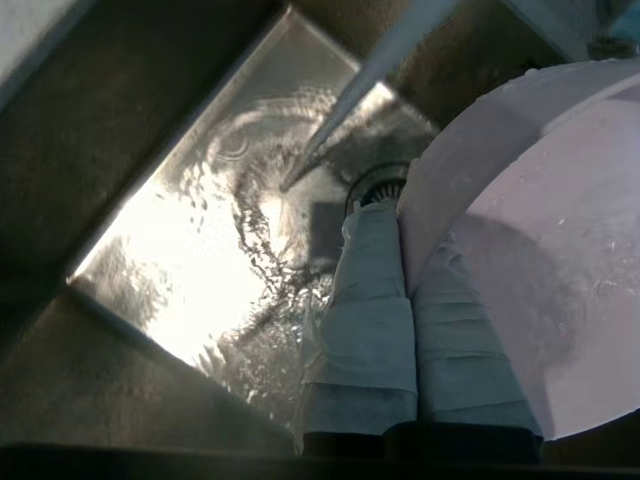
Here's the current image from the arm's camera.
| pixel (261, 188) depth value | 477 millimeters |
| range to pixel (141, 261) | 461 millimeters |
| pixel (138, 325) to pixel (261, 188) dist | 191 millimeters |
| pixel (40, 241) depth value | 375 millimeters |
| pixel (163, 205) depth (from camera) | 465 millimeters |
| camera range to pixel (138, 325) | 460 millimeters |
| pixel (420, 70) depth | 432 millimeters |
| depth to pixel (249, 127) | 474 millimeters |
